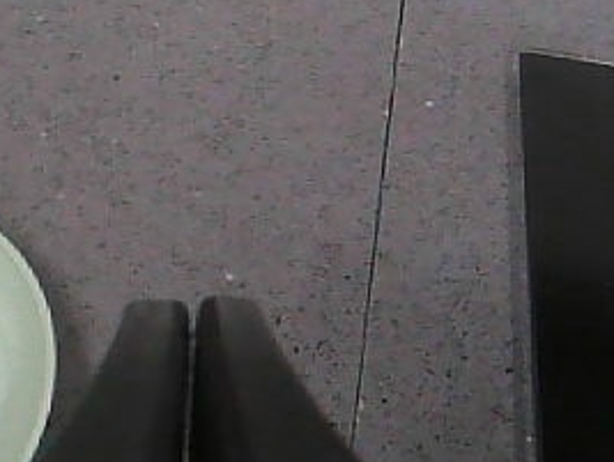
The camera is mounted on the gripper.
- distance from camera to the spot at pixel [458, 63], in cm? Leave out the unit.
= 58.0
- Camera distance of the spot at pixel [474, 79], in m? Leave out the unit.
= 0.572
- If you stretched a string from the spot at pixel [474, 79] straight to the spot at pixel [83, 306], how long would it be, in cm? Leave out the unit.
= 24.5
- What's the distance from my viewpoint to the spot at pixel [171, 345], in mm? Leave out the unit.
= 104
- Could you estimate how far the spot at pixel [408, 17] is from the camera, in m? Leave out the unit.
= 0.607
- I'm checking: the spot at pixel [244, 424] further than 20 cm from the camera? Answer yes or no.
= no
